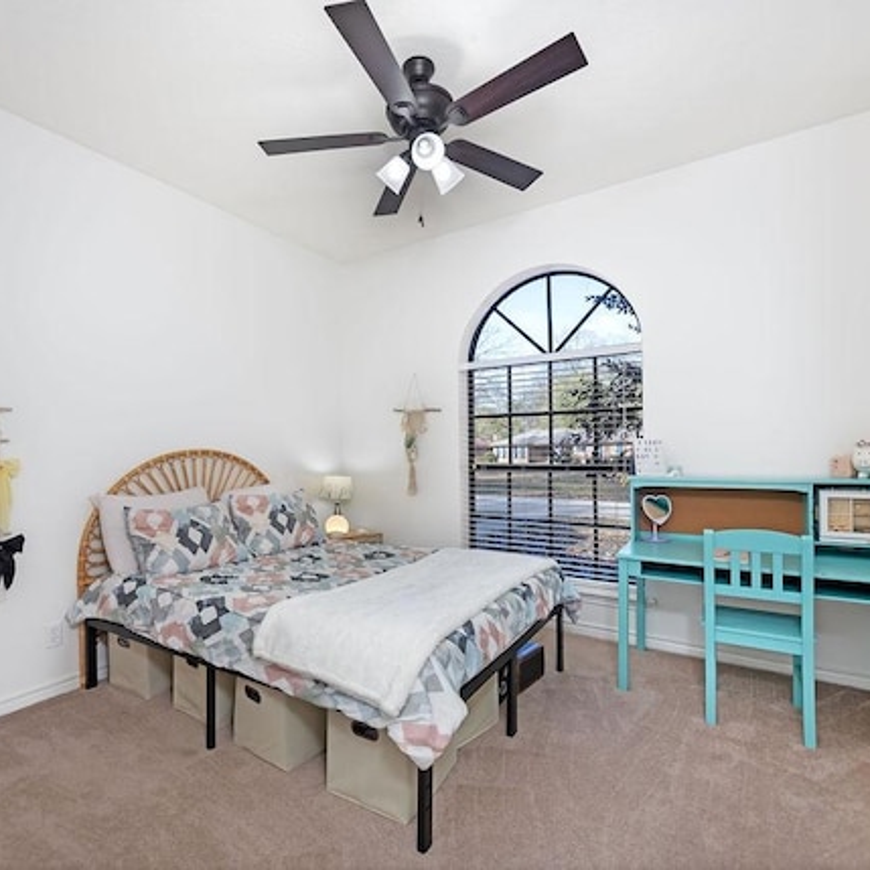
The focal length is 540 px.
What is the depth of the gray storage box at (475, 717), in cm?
233.0
